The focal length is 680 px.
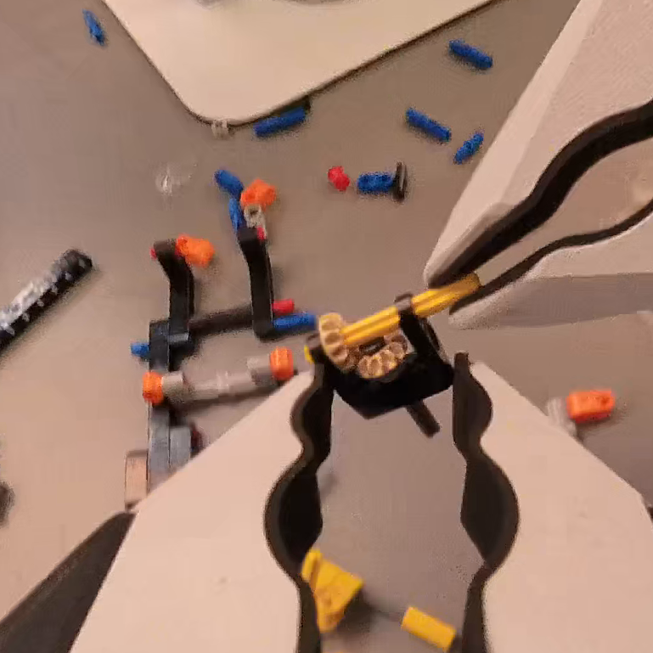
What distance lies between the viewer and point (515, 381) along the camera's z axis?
0.803 feet

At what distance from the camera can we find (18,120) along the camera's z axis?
0.376 meters

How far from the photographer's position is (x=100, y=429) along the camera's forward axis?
264 mm

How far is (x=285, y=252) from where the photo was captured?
29.9 centimetres

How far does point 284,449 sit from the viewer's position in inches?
4.13
